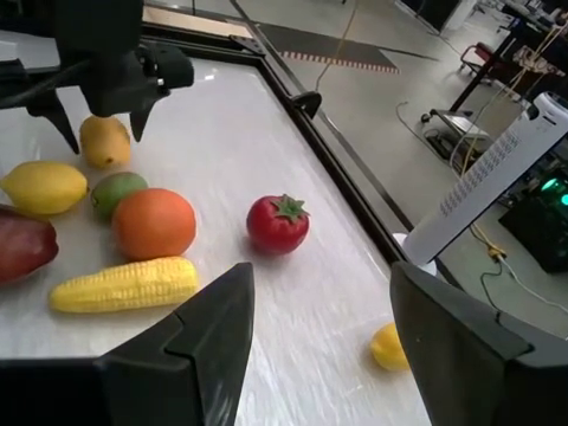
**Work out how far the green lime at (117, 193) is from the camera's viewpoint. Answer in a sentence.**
From where the picture was taken, the green lime at (117, 193) is about 0.381 meters away.

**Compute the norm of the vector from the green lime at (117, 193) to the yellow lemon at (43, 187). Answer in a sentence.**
The yellow lemon at (43, 187) lies at a distance from the green lime at (117, 193) of about 0.063 meters.

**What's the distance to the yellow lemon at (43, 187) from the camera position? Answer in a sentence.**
The yellow lemon at (43, 187) lies at roughly 0.350 meters from the camera.

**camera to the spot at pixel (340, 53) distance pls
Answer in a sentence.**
The distance from the camera to the spot at pixel (340, 53) comes out to 3.638 meters.

